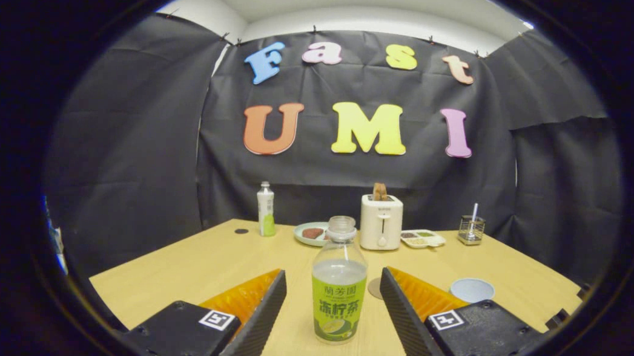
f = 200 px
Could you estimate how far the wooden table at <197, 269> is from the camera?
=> ~13.2 inches
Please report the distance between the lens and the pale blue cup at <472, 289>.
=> ~6.0 inches
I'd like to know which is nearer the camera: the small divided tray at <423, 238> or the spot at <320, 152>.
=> the small divided tray at <423, 238>
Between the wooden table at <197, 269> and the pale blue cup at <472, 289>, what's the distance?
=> ~20.7 inches
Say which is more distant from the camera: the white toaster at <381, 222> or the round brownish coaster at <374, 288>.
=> the white toaster
